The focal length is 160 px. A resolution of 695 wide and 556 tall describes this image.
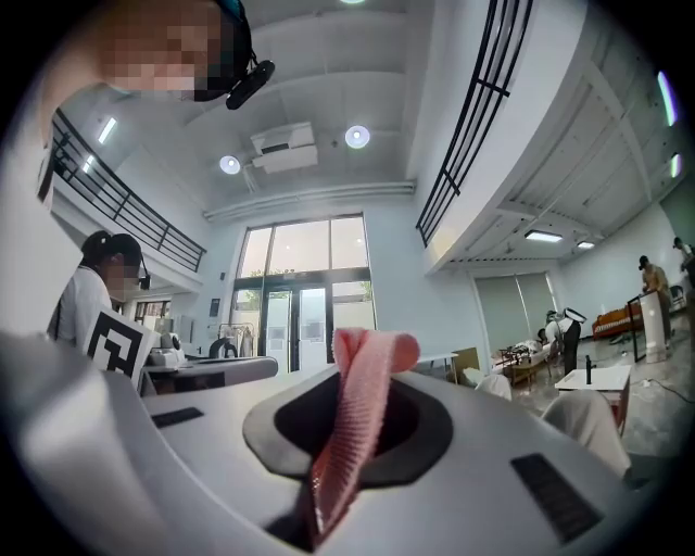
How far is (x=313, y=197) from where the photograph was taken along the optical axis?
3.959 m

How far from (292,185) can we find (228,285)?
328.5 cm

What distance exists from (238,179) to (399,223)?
490.1cm

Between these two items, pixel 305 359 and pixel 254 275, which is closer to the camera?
pixel 305 359

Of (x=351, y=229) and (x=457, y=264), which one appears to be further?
(x=351, y=229)

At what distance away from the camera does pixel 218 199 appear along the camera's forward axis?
163.44 inches

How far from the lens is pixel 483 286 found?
130.61 inches

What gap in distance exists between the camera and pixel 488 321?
3.021 metres

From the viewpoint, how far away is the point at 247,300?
3690 millimetres

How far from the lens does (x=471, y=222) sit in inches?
69.68

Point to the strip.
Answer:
[357,424]

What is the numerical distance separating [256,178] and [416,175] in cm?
450.9

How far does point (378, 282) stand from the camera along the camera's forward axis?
3.439 meters

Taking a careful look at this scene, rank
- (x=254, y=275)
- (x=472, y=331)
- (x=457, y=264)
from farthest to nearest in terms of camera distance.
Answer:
(x=254, y=275) → (x=457, y=264) → (x=472, y=331)

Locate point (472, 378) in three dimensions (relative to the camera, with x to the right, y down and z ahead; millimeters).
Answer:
(2152, 1693, 2276)

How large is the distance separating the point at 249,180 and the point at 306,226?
82.83 inches

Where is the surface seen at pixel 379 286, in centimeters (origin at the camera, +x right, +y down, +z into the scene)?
(58.7, 6.5, 341.0)

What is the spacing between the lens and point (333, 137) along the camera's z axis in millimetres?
3318
